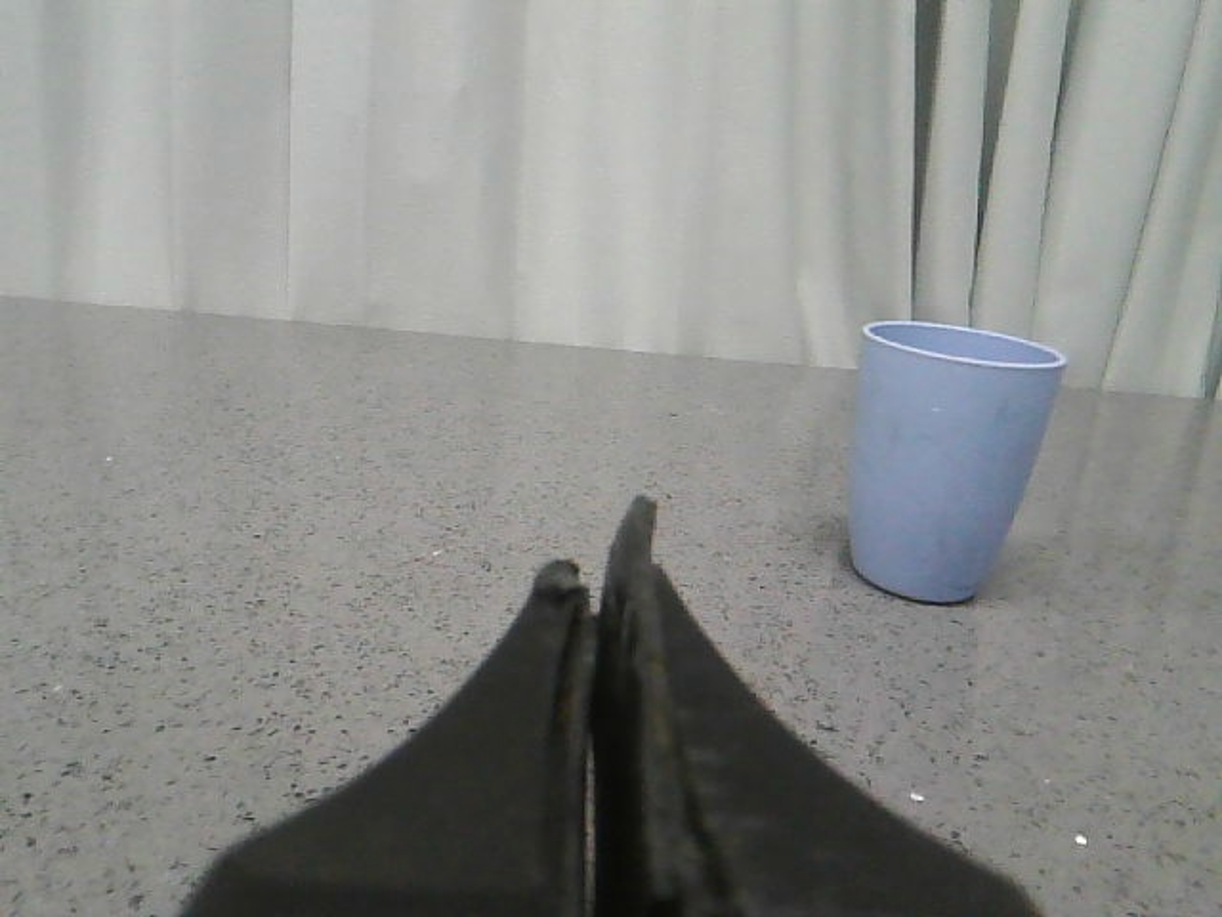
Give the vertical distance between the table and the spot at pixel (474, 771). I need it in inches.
4.9
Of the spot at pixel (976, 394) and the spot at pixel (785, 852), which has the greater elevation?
spot at pixel (785, 852)
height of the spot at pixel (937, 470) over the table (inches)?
2.4
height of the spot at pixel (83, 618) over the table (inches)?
0.0
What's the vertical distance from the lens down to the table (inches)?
6.8
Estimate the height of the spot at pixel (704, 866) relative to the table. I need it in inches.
4.9
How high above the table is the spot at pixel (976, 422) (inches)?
3.2
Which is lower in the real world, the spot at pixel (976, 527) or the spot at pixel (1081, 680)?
spot at pixel (1081, 680)
